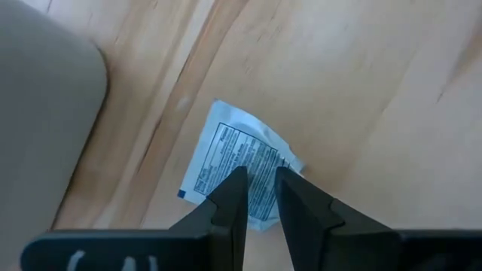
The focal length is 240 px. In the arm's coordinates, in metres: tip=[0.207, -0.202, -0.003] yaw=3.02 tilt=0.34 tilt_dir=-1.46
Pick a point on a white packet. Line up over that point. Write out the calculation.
White packet: at (238, 142)
Where the gripper would land: (265, 179)
Gap right in the picture: about -0.012 m
Gap up in the picture: about 0.018 m
Picture right, in the arm's axes = (cos(yaw), sin(yaw)) = (cos(3.02), sin(3.02)) = (-0.993, 0.121)
Picture up, in the arm's axes = (-sin(yaw), cos(yaw)) = (-0.121, -0.993)
Move = gap right * picture right + gap up * picture up = -0.012 * (-0.993, 0.121) + 0.018 * (-0.121, -0.993) = (0.010, -0.019) m
Goal = tip + move = (0.207, -0.202) + (0.010, -0.019) = (0.217, -0.221) m
Length of the move = sqrt(0.010^2 + (-0.019)^2) = 0.021 m
Lined up already (within 0.02 m)? 0.021 >= 0.02, so no
